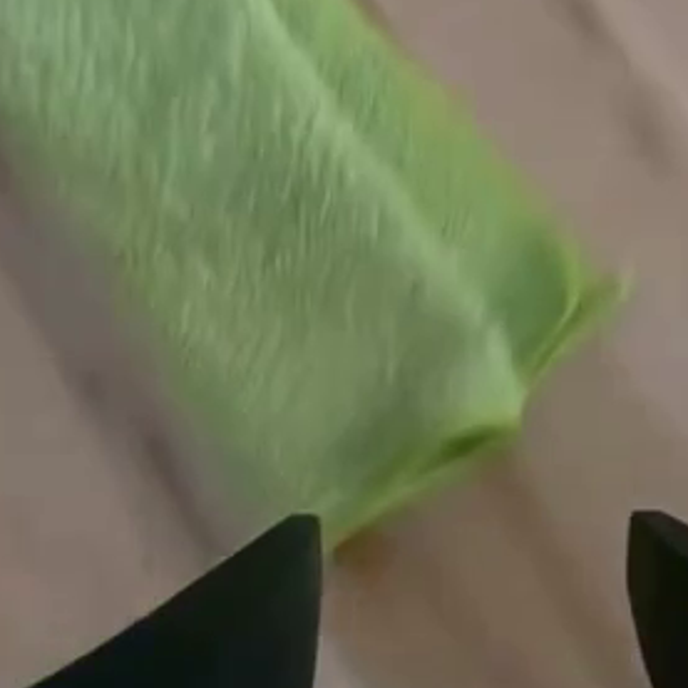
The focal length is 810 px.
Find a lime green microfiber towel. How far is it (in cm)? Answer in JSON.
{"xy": [361, 286], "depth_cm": 18.6}
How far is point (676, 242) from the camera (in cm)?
18.7
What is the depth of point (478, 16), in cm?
19.5
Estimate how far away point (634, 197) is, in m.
0.188
